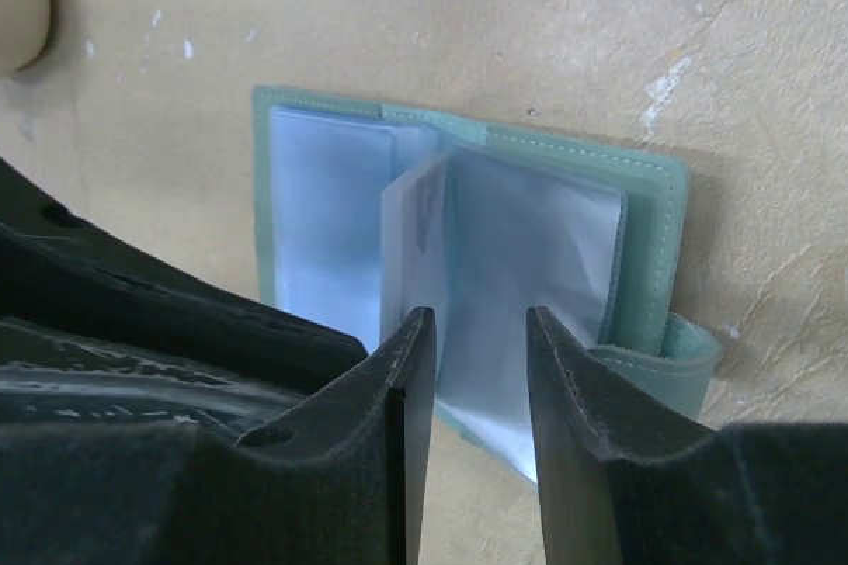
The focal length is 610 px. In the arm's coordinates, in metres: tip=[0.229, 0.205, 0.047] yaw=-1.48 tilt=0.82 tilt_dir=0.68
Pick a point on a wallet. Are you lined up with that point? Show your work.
Wallet: at (472, 218)
Spot straight below the gripper: (529, 290)
Error right in the picture ≈ -0.019 m
Error up in the picture ≈ 0.019 m
Picture right, in the arm's axes = (cos(yaw), sin(yaw)) = (cos(-1.48), sin(-1.48)) = (0.091, -0.996)
Picture up, in the arm's axes = (-sin(yaw), cos(yaw)) = (0.996, 0.091)
Move = error right × picture right + error up × picture up = -0.019 × (0.091, -0.996) + 0.019 × (0.996, 0.091) = (0.017, 0.021) m
New position = tip + move = (0.229, 0.205) + (0.017, 0.021) = (0.246, 0.226) m
Length of the move = √(0.017² + 0.021²) = 0.027 m
Lined up (within 0.02 m)? 0.027 ≥ 0.02, so no
